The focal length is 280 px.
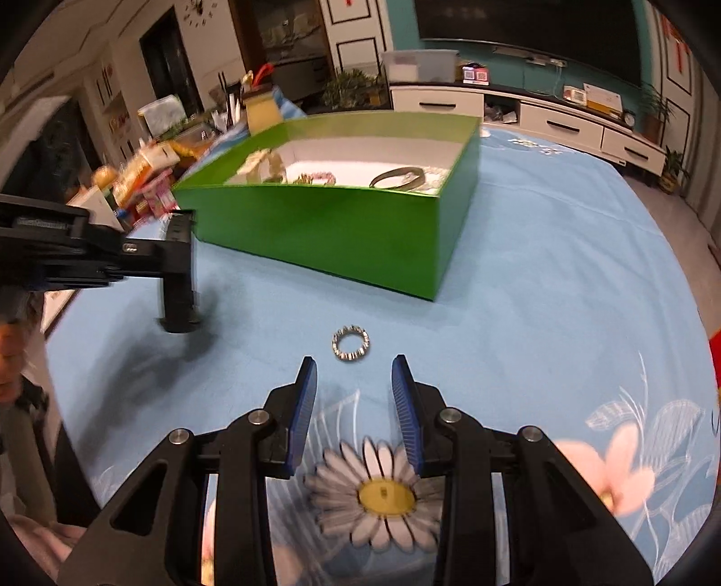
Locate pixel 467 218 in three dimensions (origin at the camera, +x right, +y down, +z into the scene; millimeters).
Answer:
(99, -67, 228)

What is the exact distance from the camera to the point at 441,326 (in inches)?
6.34

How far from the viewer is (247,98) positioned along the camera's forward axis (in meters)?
0.383

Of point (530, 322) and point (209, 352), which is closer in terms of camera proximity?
point (530, 322)

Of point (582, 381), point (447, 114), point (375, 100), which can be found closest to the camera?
point (582, 381)

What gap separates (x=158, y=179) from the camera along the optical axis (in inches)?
13.60

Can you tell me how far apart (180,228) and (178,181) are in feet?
1.391

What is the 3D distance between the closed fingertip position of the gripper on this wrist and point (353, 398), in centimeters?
2.2

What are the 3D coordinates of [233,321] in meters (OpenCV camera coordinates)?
(-0.091, 0.020, 0.191)

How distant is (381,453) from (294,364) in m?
0.073

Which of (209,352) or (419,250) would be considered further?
(209,352)

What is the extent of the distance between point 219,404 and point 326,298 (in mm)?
101

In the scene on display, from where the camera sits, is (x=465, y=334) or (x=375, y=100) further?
(x=375, y=100)

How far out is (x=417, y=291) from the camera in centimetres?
17.3

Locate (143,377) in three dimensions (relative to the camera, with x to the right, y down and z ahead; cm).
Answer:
(-17.0, 6.7, 16.6)

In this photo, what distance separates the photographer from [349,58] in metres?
1.548

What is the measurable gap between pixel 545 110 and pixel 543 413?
1869mm

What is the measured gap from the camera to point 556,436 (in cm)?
10.1

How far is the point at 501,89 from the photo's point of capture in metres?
1.191

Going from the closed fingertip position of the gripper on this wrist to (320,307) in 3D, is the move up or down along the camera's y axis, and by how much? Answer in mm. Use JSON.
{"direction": "up", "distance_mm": 27}

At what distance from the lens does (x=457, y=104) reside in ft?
4.439

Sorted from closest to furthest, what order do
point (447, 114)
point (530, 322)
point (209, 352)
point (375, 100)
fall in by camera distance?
point (530, 322) → point (209, 352) → point (447, 114) → point (375, 100)

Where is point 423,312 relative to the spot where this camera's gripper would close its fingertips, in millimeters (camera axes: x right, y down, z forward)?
(41, -25, 41)

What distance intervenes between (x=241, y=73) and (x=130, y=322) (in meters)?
2.829

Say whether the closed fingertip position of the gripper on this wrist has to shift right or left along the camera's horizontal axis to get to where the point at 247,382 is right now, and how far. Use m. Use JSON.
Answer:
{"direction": "left", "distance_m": 0.068}

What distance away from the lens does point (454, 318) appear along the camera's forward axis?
0.163 metres

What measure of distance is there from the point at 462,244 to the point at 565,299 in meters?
0.092
